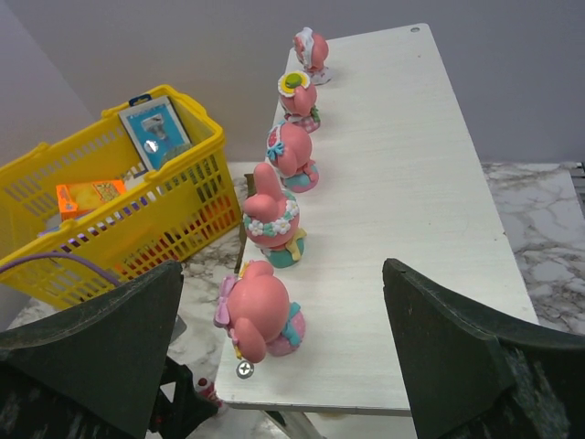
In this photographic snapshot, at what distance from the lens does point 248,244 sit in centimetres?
30.0

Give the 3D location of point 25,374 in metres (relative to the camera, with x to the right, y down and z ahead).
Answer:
(-0.048, 0.027, 0.063)

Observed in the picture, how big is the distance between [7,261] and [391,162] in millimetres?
564

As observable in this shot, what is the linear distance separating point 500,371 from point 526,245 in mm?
677

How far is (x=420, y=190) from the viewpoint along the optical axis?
298 millimetres

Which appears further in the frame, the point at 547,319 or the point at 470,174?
the point at 547,319

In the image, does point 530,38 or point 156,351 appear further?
point 530,38

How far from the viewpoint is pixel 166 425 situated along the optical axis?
43.7cm

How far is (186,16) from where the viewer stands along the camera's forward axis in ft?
2.338

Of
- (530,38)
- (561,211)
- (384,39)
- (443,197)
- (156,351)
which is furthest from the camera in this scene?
(561,211)

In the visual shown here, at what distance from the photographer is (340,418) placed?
456 mm

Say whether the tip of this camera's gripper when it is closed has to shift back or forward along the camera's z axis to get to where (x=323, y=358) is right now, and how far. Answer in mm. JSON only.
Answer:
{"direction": "forward", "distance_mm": 75}

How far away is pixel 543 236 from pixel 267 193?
1.981 ft

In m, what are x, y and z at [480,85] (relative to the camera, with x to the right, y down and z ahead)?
(0.351, -0.257, 0.673)

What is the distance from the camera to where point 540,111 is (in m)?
0.681

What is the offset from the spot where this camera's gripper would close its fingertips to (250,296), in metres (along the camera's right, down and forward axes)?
(-0.018, 0.022, 0.051)

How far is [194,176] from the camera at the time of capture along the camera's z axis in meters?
0.654

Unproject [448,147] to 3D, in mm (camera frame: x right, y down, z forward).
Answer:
(139, -67, 325)

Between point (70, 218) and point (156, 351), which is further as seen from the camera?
point (70, 218)

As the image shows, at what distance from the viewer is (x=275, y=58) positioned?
736 millimetres

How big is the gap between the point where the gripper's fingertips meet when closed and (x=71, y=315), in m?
0.078

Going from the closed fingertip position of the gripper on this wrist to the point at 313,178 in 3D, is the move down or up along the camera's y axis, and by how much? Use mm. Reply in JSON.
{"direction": "up", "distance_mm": 58}

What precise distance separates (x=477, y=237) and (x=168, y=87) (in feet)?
2.483

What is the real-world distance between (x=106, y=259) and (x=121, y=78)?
482mm

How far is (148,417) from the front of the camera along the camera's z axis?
0.115 metres

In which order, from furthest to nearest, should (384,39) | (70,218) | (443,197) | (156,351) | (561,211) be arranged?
(70,218)
(561,211)
(384,39)
(443,197)
(156,351)

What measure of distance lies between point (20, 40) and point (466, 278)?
102.7cm
